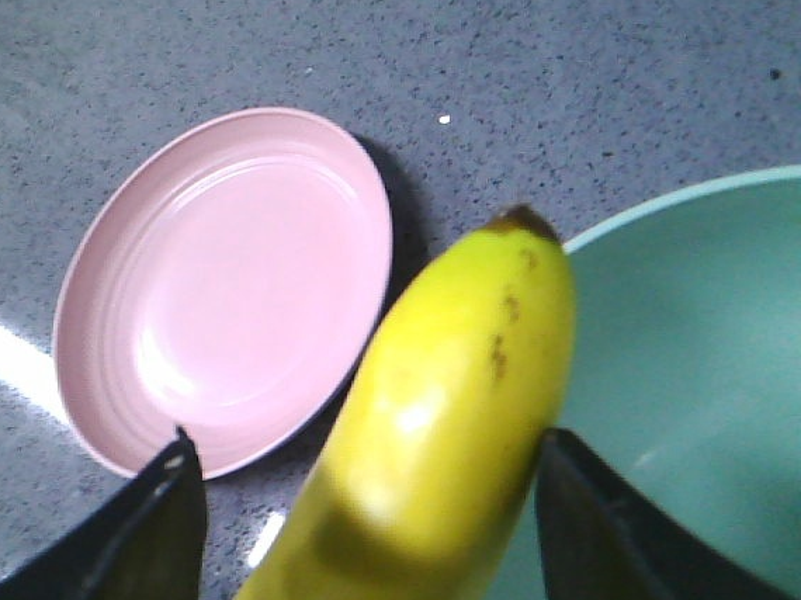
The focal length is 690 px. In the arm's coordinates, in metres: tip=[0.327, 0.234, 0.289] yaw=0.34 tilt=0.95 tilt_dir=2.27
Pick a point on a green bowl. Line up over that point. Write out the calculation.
Green bowl: at (683, 395)
Going straight down, the gripper lands at: (360, 484)
Gap right in the picture ~ 0.053 m
Gap up in the picture ~ 0.050 m
Picture right, in the arm's axes = (cos(yaw), sin(yaw)) = (cos(0.34), sin(0.34)) = (0.943, 0.333)
Picture up, in the arm's axes = (-sin(yaw), cos(yaw)) = (-0.333, 0.943)
Move = gap right * picture right + gap up * picture up = 0.053 * (0.943, 0.333) + 0.050 * (-0.333, 0.943) = (0.033, 0.065) m
New position = tip + move = (0.327, 0.234) + (0.033, 0.065) = (0.360, 0.299) m
Distance to move = sqrt(0.033**2 + 0.065**2) = 0.073 m
Lined up to begin with (within 0.02 m)? 0.073 >= 0.02, so no
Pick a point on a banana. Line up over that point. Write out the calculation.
Banana: at (384, 558)
Going straight down, the gripper lands at: (360, 484)
Gap right in the picture ~ 0.004 m
Gap up in the picture ~ -0.012 m
Picture right, in the arm's axes = (cos(yaw), sin(yaw)) = (cos(0.34), sin(0.34)) = (0.943, 0.333)
Picture up, in the arm's axes = (-sin(yaw), cos(yaw)) = (-0.333, 0.943)
Move = gap right * picture right + gap up * picture up = 0.004 * (0.943, 0.333) + (-0.012) * (-0.333, 0.943) = (0.008, -0.010) m
New position = tip + move = (0.327, 0.234) + (0.008, -0.010) = (0.335, 0.224) m
Distance to move = sqrt(0.008**2 + (-0.010)**2) = 0.013 m
Lined up to begin with (within 0.02 m)? 0.013 < 0.02, so yes
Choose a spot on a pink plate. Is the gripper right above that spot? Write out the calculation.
Pink plate: at (225, 290)
Going straight down, the gripper lands at: (360, 484)
Gap right in the picture ~ -0.150 m
Gap up in the picture ~ 0.154 m
Picture right, in the arm's axes = (cos(yaw), sin(yaw)) = (cos(0.34), sin(0.34)) = (0.943, 0.333)
Picture up, in the arm's axes = (-sin(yaw), cos(yaw)) = (-0.333, 0.943)
Move = gap right * picture right + gap up * picture up = -0.150 * (0.943, 0.333) + 0.154 * (-0.333, 0.943) = (-0.193, 0.095) m
New position = tip + move = (0.327, 0.234) + (-0.193, 0.095) = (0.134, 0.329) m
Distance to move = sqrt((-0.193)**2 + 0.095**2) = 0.215 m
Lined up (within 0.02 m)? 0.215 >= 0.02, so no
